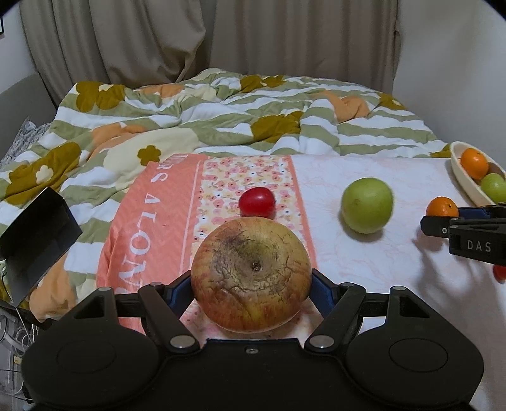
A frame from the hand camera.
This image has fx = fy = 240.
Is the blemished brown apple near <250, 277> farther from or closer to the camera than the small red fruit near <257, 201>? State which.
closer

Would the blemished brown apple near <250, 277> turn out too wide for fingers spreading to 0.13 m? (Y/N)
N

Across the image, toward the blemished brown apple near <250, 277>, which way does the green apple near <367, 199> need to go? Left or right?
left

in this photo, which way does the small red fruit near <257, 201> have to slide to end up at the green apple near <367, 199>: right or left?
right

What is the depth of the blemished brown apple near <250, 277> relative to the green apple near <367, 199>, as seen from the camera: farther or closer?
closer

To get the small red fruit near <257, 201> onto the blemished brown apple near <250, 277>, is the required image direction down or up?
down

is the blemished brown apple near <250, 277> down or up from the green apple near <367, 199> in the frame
down

